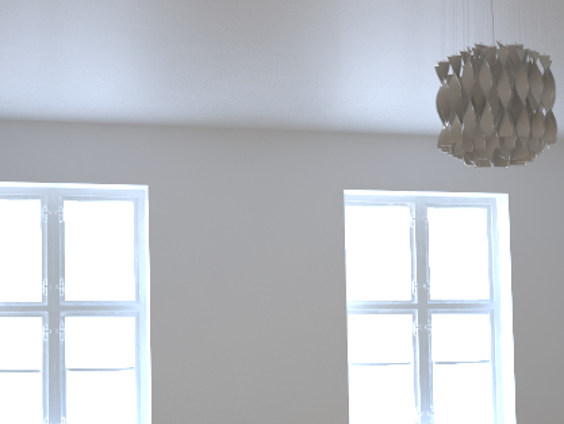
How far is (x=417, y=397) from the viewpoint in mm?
8261

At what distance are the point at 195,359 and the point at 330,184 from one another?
1486mm

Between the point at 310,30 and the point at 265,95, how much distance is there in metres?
1.30

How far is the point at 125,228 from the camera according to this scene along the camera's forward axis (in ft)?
26.3

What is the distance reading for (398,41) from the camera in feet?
19.8

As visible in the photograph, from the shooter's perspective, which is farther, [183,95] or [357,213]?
[357,213]

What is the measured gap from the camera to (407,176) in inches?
324

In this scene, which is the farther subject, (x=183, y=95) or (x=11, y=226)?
(x=11, y=226)

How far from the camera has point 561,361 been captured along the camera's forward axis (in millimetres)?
8299

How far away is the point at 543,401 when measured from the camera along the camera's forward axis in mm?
8220

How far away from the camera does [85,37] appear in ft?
19.5

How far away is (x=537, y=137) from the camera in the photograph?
3.42 metres

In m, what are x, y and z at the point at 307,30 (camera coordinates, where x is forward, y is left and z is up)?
(5.86, -0.13, 0.87)

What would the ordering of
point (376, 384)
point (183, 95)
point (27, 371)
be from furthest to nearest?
point (376, 384) > point (27, 371) > point (183, 95)

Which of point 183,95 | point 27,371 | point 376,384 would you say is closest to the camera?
point 183,95

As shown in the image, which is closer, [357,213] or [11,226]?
[11,226]

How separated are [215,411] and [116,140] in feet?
6.07

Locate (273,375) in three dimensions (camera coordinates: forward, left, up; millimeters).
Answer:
(7833, 53, -1074)

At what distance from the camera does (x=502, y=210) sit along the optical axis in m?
8.48

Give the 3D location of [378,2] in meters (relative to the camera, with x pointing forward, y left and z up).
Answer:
(5.44, -0.43, 0.93)

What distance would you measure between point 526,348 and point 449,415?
72 centimetres

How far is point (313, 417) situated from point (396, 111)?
2069 mm

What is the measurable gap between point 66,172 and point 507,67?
473cm
